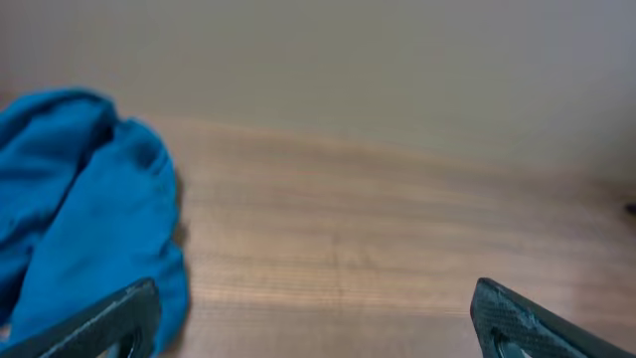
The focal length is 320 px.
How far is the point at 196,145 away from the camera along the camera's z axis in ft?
1.654

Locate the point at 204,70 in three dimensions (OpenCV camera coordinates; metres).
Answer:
(-0.193, -0.185, 0.542)

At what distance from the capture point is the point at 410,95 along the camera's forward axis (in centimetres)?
59.4

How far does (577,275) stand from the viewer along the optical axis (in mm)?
410

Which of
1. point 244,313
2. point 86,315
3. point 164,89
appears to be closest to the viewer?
point 86,315

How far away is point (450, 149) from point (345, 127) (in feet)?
0.749

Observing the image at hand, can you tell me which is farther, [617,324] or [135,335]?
[617,324]

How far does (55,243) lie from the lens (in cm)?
25.1

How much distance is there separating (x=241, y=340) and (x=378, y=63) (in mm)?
475

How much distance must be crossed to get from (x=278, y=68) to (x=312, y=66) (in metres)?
0.058

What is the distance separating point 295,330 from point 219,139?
1.177 feet

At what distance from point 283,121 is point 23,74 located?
17.07 inches

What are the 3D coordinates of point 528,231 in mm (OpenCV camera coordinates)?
(314, 77, 479)

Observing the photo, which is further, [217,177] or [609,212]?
[609,212]

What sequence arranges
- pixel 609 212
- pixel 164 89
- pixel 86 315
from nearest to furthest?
pixel 86 315
pixel 164 89
pixel 609 212

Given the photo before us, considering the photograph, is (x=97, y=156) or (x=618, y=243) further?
(x=618, y=243)

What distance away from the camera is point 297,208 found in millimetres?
417

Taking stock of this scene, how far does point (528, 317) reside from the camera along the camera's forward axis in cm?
7.1

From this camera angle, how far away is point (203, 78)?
1.803 feet

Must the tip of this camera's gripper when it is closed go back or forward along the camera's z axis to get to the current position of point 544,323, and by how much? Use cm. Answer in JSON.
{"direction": "back", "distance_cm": 2.9}

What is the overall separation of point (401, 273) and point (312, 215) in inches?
5.08

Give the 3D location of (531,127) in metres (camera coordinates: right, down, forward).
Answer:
(0.431, -0.105, 0.649)

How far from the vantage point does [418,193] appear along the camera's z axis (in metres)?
0.510

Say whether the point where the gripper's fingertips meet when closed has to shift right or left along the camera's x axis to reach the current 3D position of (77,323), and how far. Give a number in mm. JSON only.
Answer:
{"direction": "left", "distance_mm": 49}

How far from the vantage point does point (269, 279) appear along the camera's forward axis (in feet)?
1.017

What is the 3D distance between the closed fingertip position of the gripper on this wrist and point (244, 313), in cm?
20.7

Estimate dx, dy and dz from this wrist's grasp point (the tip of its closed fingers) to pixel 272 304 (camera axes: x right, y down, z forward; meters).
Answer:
(-0.040, 0.078, 0.191)
